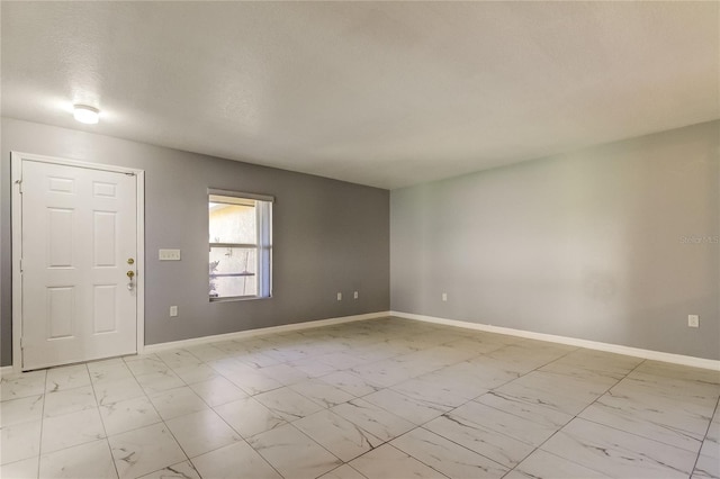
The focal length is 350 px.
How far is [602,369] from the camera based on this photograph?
3.37m

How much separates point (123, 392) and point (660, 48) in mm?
4577

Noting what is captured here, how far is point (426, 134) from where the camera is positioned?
3.73 metres

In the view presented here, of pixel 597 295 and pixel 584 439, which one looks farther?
pixel 597 295

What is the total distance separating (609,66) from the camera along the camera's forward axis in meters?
2.43

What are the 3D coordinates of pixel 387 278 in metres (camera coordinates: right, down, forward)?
(0.52, 0.73, 6.61)

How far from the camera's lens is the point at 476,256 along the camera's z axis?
17.4ft

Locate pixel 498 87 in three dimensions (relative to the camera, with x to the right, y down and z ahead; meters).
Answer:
(1.08, -1.18, 2.71)

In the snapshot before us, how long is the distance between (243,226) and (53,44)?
304 cm

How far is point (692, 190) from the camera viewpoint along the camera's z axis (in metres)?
3.54

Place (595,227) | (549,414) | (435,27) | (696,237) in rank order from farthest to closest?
(595,227) → (696,237) → (549,414) → (435,27)

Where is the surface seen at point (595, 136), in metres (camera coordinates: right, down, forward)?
(2.60, -1.13, 3.85)

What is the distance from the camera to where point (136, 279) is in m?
3.97

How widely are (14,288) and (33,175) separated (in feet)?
3.60

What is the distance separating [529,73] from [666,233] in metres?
2.57

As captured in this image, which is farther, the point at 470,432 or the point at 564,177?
the point at 564,177

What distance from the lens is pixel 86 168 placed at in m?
3.72

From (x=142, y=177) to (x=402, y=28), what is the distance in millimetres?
3455

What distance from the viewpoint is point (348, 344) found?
4.38 metres

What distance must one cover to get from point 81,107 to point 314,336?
3.53 metres

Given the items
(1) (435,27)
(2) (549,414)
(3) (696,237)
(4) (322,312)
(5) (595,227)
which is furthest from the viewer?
(4) (322,312)

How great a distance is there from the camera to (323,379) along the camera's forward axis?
314 centimetres

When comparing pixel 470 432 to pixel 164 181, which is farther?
pixel 164 181
